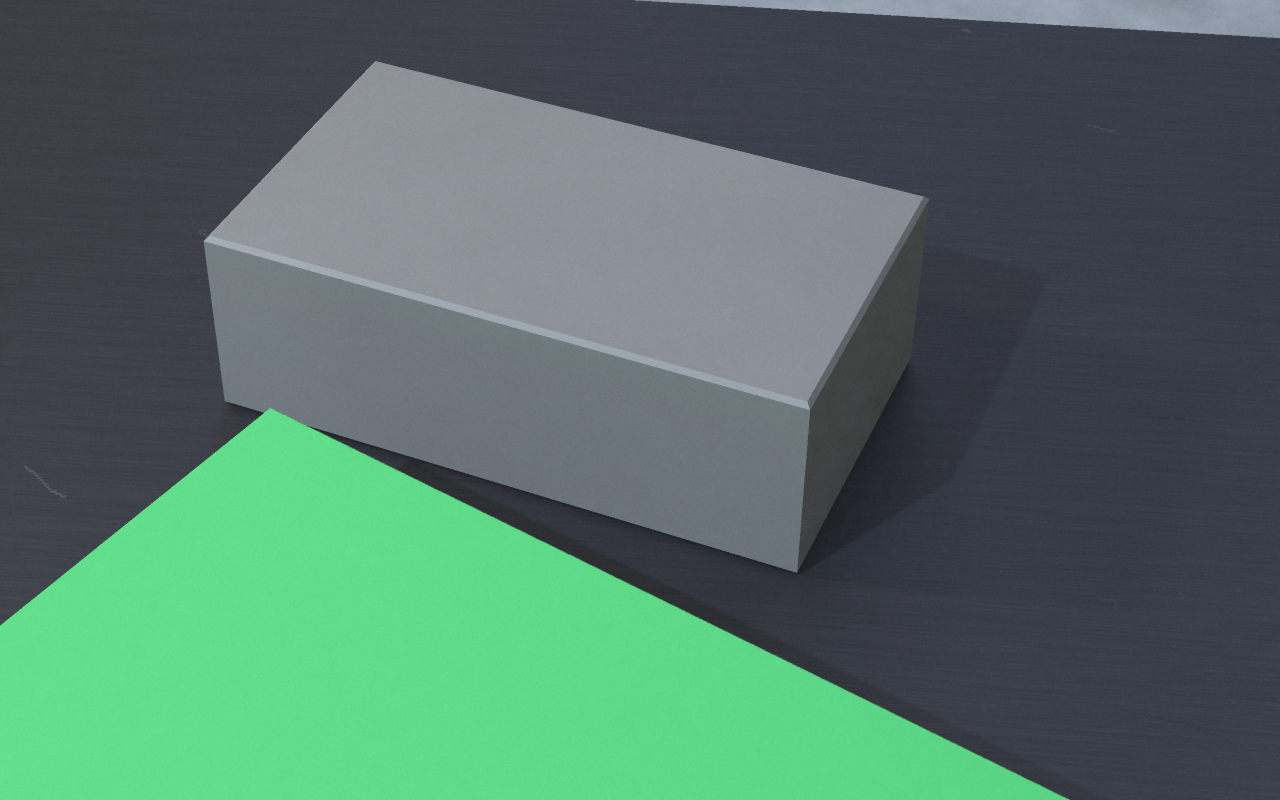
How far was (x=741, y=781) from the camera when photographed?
0.306 meters

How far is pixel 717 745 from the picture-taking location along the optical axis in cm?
31.0

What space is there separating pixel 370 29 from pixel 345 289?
0.138 m

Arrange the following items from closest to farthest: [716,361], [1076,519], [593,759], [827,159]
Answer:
[593,759]
[716,361]
[1076,519]
[827,159]

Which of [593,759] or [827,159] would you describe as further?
[827,159]

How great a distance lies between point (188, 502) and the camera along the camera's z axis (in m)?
0.345

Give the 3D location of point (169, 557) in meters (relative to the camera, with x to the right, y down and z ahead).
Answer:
(-0.068, 0.023, 0.336)

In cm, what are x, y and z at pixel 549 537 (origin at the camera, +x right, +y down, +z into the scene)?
(-1.5, 2.2, 38.0)

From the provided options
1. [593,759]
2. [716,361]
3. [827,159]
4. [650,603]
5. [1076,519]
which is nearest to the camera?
[593,759]

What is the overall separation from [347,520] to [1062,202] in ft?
0.578

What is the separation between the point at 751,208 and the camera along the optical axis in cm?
38.9

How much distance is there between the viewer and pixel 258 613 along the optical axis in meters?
0.327

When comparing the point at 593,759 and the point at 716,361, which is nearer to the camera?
the point at 593,759

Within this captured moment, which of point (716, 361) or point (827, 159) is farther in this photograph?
point (827, 159)

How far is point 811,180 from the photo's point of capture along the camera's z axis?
0.396 metres

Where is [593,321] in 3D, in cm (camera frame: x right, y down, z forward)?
(-0.7, -1.2, 36.6)

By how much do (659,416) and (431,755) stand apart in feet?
0.256

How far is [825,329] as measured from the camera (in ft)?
1.197

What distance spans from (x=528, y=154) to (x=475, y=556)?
91mm

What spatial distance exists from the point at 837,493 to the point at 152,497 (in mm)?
113

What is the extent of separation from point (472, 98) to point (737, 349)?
3.25 inches

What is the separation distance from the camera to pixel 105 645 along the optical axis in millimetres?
322

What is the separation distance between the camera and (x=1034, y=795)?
0.999 ft
